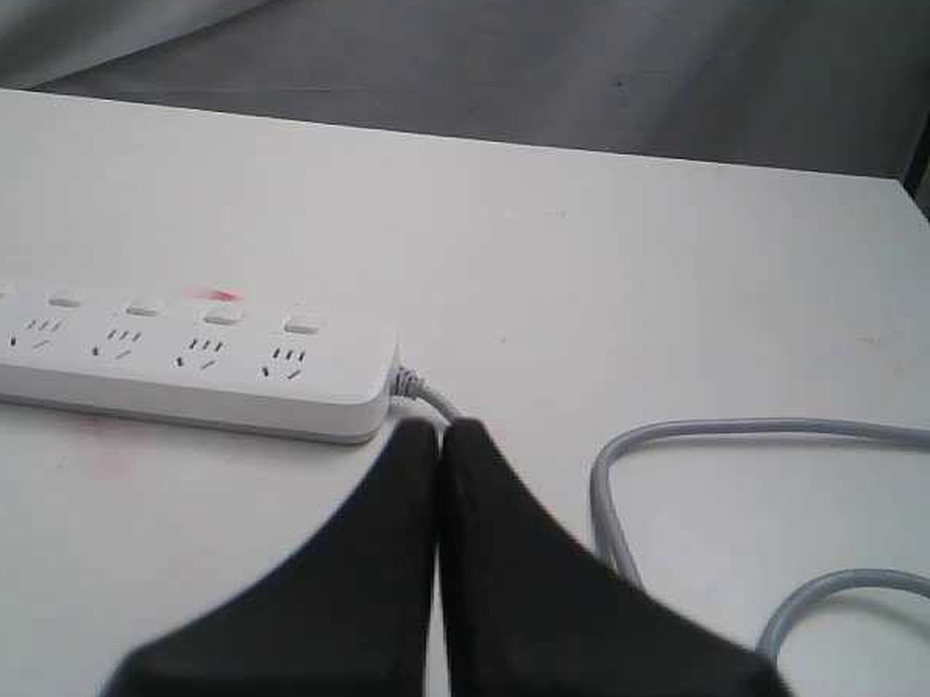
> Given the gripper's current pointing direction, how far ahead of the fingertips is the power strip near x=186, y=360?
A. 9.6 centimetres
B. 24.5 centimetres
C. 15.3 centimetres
B
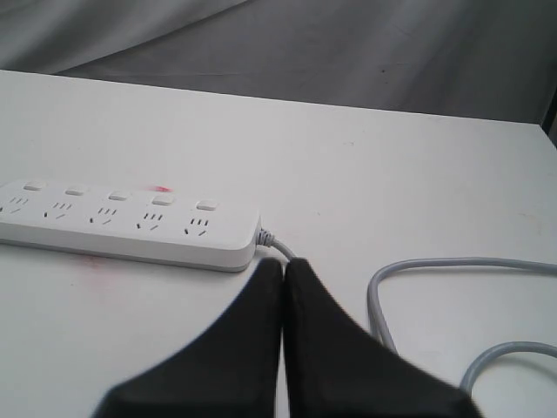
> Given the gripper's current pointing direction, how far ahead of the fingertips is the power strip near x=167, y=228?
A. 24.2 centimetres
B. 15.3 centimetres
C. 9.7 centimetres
A
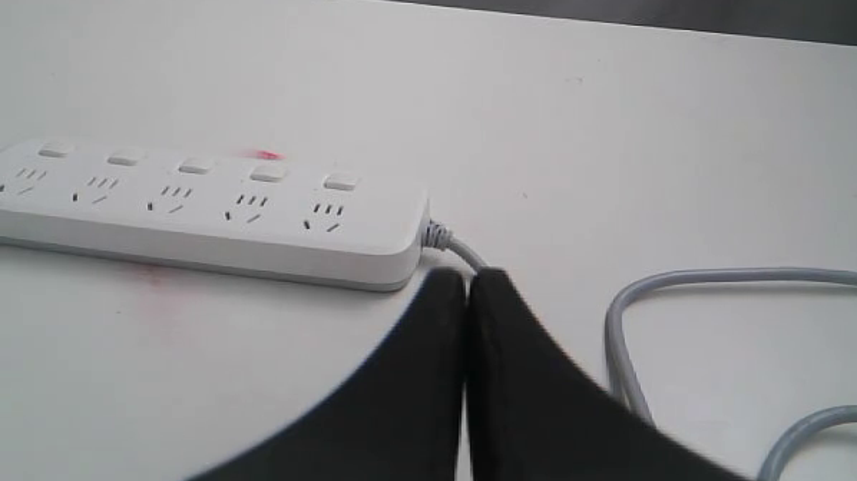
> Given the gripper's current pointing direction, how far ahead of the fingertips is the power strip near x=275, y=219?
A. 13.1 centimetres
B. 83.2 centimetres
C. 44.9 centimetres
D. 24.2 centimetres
D
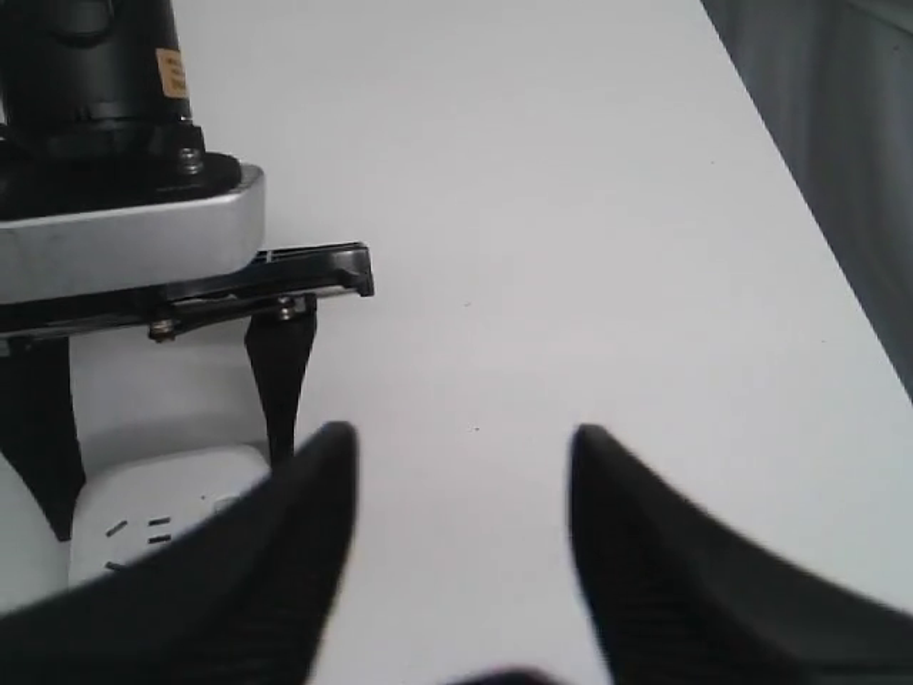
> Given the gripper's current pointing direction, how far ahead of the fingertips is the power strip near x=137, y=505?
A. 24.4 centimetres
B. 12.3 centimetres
B
